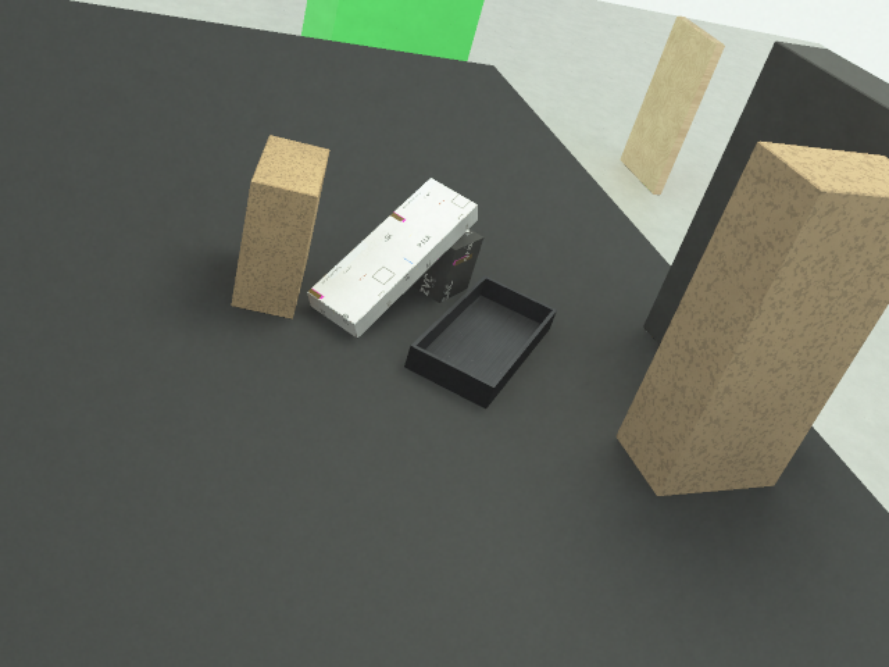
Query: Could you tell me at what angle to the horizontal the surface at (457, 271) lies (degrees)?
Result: Approximately 90°
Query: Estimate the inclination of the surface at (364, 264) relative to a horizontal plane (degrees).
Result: Approximately 28°
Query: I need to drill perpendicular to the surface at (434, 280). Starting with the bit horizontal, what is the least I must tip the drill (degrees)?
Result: Approximately 0°
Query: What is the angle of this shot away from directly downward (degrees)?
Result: Approximately 57°
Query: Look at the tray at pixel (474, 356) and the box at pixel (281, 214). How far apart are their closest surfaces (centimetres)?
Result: Approximately 8 cm
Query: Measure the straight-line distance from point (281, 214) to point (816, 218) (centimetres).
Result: Approximately 30 cm
